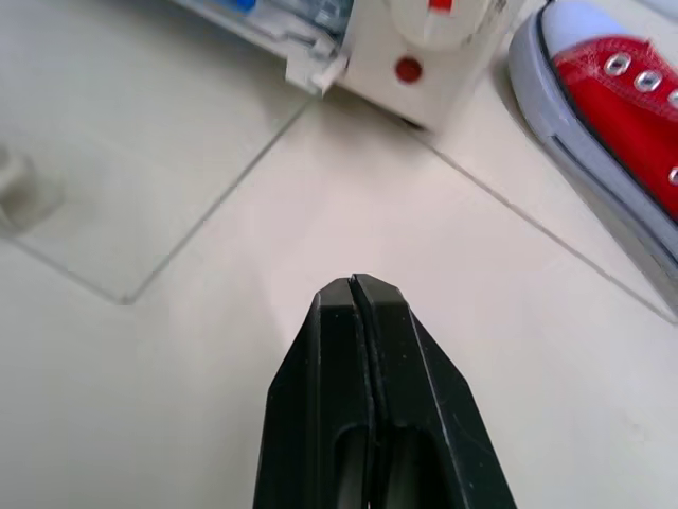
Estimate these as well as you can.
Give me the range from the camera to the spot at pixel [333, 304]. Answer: 0.074 metres.
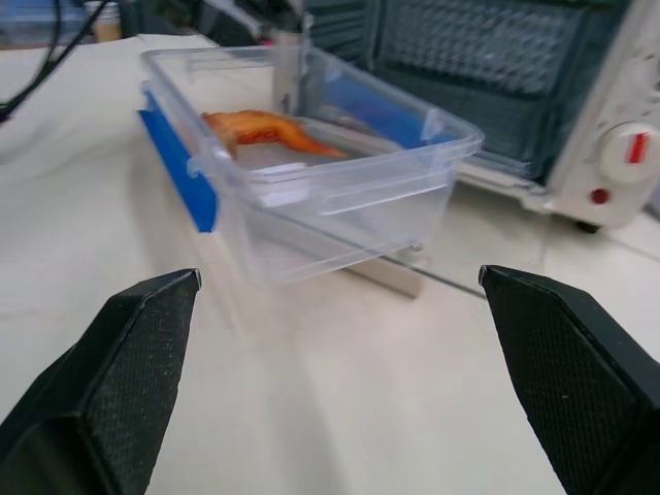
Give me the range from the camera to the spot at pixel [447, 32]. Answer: 0.464 metres.
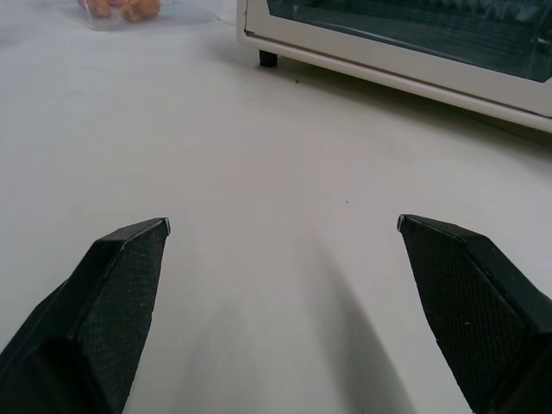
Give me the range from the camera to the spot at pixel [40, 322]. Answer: 0.058 metres.
